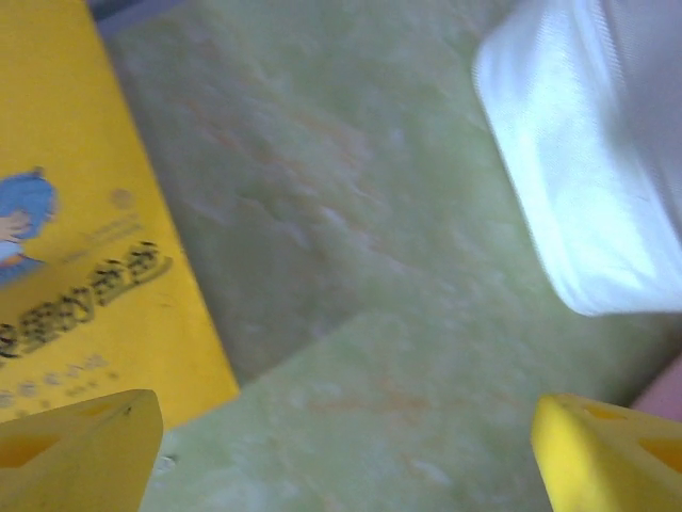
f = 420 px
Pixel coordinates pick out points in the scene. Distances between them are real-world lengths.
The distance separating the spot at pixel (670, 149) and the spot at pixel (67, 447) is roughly 27.8cm.
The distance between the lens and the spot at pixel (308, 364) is 22.6cm.
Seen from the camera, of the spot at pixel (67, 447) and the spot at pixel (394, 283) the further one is the spot at pixel (394, 283).
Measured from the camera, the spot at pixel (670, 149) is 21.7cm away.
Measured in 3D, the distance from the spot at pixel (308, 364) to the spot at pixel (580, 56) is 22.3cm.
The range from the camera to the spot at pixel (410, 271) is 25.8cm.
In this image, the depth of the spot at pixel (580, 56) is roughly 22.5cm.
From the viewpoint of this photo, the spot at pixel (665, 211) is 21.4cm away.
